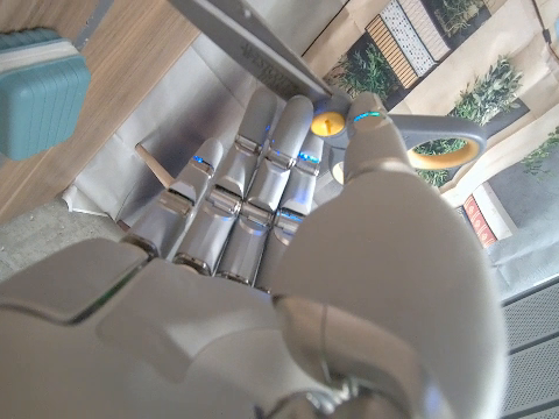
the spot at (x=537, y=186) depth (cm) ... 56.4
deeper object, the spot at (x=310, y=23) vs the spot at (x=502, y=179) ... spot at (x=502, y=179)
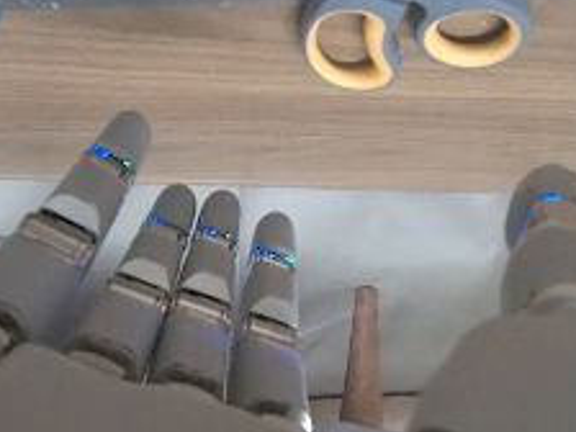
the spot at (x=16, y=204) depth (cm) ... 50.3
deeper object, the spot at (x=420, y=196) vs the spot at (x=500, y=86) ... spot at (x=420, y=196)
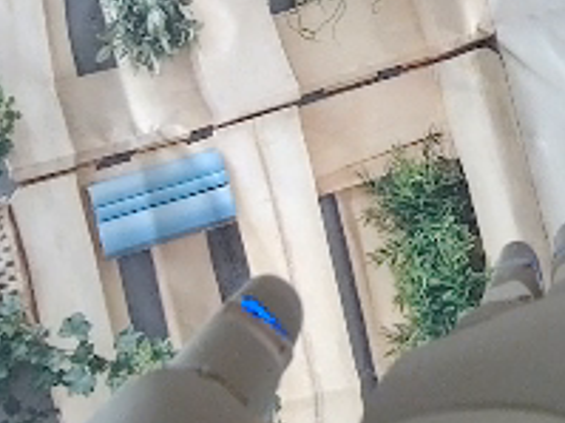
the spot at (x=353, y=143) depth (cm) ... 54.9
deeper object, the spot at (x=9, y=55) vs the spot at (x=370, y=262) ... spot at (x=9, y=55)
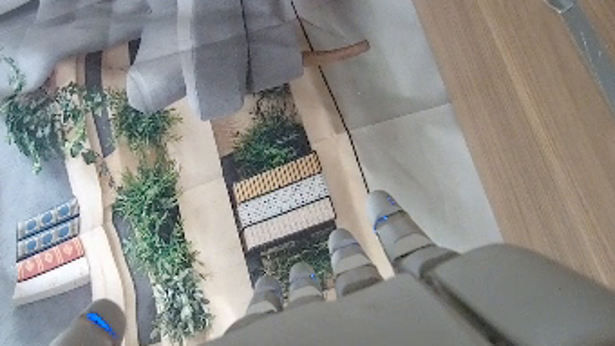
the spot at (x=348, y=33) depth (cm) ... 66.2
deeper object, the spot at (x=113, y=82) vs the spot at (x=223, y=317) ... spot at (x=113, y=82)
